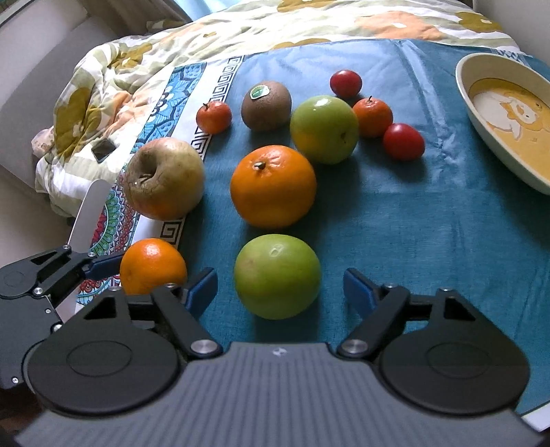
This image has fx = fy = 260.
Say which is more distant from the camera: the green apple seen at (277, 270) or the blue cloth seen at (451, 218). The blue cloth.
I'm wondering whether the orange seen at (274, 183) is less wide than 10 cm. Yes.
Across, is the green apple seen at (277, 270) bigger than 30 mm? Yes.
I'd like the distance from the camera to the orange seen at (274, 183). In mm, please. About 161 mm.
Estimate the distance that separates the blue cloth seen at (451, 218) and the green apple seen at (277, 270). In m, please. About 0.136 m.
